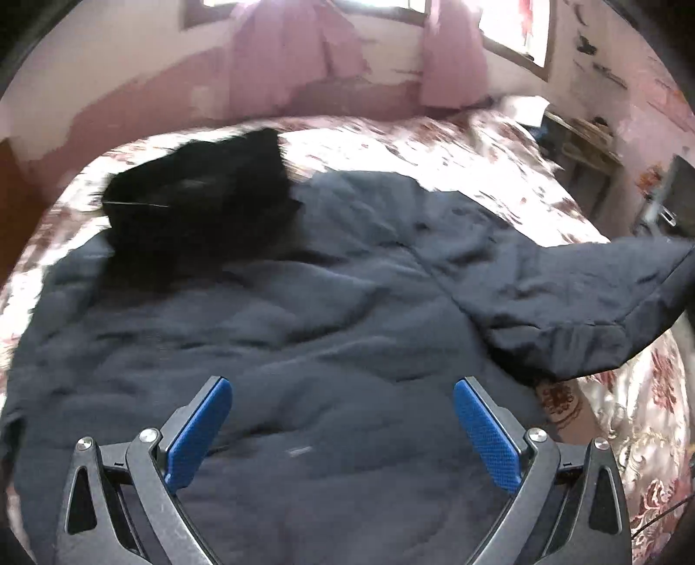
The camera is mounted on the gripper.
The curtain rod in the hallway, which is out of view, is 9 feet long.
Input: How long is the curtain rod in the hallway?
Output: The hallway curtain rod is 9 feet long.
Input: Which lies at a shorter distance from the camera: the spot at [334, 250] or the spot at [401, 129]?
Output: the spot at [334, 250]
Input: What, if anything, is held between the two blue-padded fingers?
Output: Nothing; they're open and empty
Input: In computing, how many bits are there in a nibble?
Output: Four bits
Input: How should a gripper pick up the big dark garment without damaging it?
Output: Pinch a thick fold of the fabric gently and lift slowly so that it doesn't snag or tear.
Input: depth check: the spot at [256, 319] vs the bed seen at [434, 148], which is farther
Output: the bed seen at [434, 148]
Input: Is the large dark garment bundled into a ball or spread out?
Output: It is spread out, with one sleeve stretched to the right.
